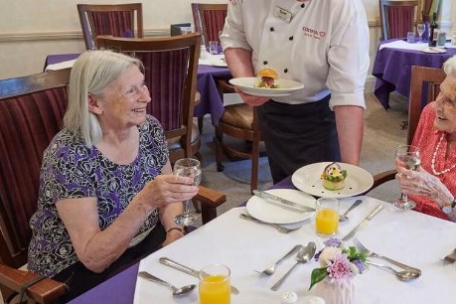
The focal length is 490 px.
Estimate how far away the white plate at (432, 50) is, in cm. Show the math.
Edge pixels: (421, 49), (446, 50)
Physical span across the view ≈ 21.7 cm
Span in pixels = √((446 - 421)² + (50 - 49)²) = 25 px
Depth = focal length · physical span / span in pixels = 490 · 21.7 / 25 = 425.3 cm
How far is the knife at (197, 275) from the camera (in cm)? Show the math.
Edge pixels: (159, 258), (239, 292)
Physical span across the view ≈ 19.8 cm
Span in pixels = √((239 - 159)² + (292 - 258)²) = 87 px
Depth = focal length · physical span / span in pixels = 490 · 19.8 / 87 = 111.5 cm
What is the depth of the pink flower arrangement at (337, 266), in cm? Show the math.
Edge pixels: (311, 273), (367, 255)
Physical span across the view ≈ 11.8 cm
Span in pixels = √((367 - 311)² + (273 - 255)²) = 59 px
Depth = focal length · physical span / span in pixels = 490 · 11.8 / 59 = 98.0 cm
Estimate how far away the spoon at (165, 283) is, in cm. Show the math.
Edge pixels: (138, 274), (194, 289)
Physical span across the view ≈ 12.5 cm
Span in pixels = √((194 - 138)² + (289 - 274)²) = 58 px
Depth = focal length · physical span / span in pixels = 490 · 12.5 / 58 = 105.6 cm
